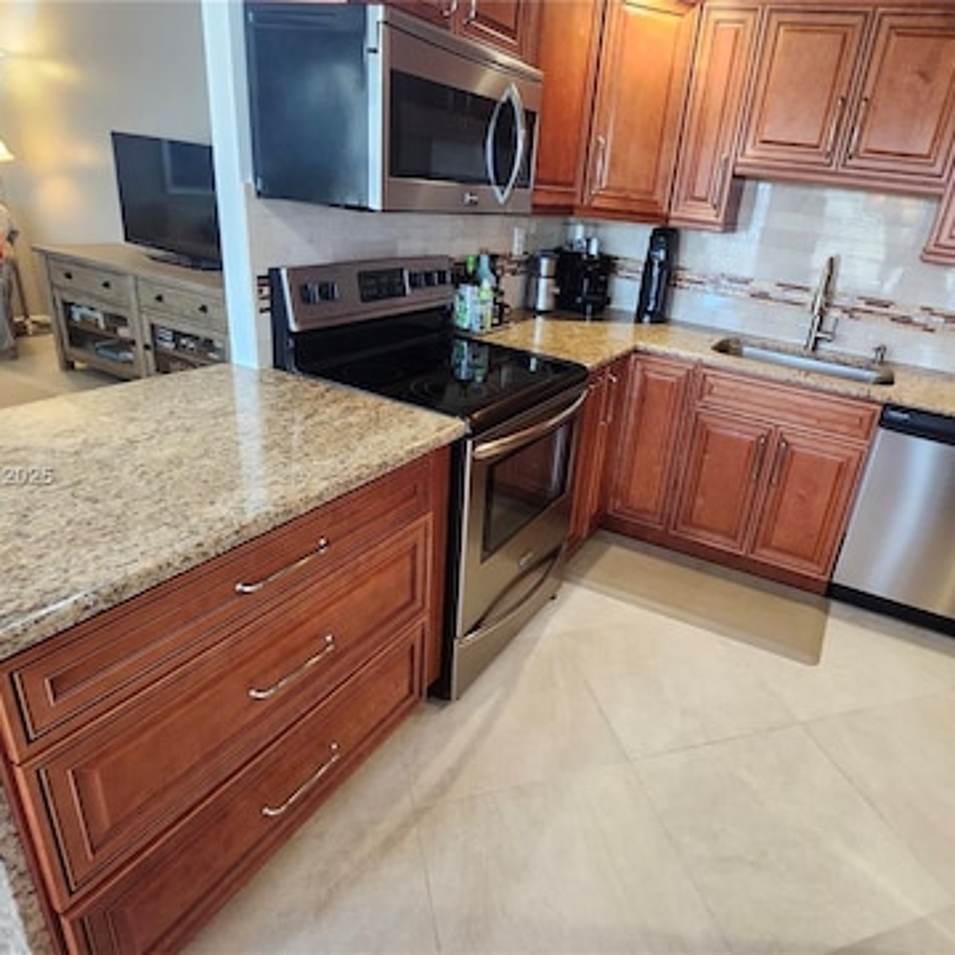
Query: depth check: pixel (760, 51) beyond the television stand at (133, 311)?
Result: No
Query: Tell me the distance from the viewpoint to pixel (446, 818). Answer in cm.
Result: About 186 cm from the camera.
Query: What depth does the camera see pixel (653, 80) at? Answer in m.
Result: 2.57 m.
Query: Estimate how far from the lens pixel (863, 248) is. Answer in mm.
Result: About 2726 mm.
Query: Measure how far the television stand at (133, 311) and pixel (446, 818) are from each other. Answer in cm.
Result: Somewhere around 305 cm.
